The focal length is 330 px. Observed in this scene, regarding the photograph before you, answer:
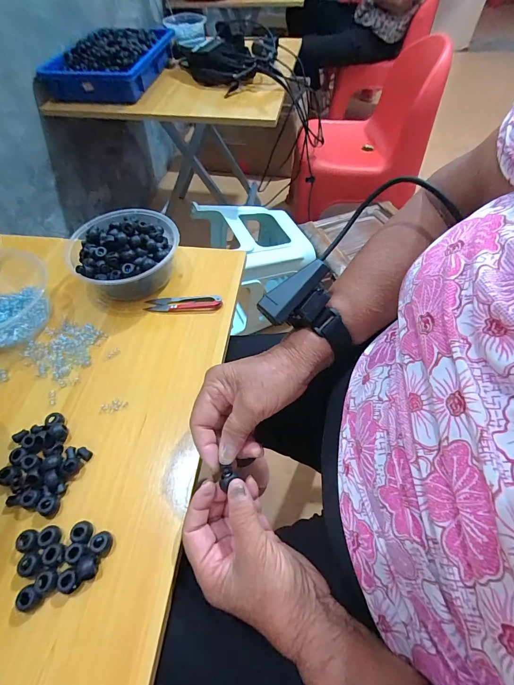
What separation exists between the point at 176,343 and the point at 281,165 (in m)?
1.325

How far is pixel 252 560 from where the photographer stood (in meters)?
0.240

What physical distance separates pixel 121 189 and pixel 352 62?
114.3 centimetres

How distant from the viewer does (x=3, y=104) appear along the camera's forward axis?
70.0cm

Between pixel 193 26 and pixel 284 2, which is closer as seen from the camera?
pixel 193 26

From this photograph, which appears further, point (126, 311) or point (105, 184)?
point (105, 184)

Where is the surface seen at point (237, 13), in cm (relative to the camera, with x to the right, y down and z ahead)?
(-8.3, -139.3, 140.5)

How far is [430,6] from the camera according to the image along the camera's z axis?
142.2 cm

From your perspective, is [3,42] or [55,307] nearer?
[55,307]

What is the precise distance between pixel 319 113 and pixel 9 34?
1.523 meters

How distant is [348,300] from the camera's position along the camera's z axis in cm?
30.5

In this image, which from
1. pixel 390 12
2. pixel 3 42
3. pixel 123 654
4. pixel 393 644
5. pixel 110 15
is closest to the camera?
pixel 393 644

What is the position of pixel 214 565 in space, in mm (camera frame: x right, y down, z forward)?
(-33, 174, 259)

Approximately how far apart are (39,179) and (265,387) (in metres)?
0.884

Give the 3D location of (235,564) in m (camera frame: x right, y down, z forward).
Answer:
(-0.016, 0.165, 0.246)

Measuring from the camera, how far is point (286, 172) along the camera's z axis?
4.842 ft

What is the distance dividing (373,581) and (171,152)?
1640mm

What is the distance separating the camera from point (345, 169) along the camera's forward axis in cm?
102.4

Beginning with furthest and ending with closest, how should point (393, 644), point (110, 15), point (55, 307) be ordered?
point (110, 15) → point (55, 307) → point (393, 644)

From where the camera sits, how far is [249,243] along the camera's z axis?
833 millimetres

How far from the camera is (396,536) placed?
20.4cm

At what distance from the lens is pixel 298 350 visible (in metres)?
0.299

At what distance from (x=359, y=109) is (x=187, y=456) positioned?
2.172 meters
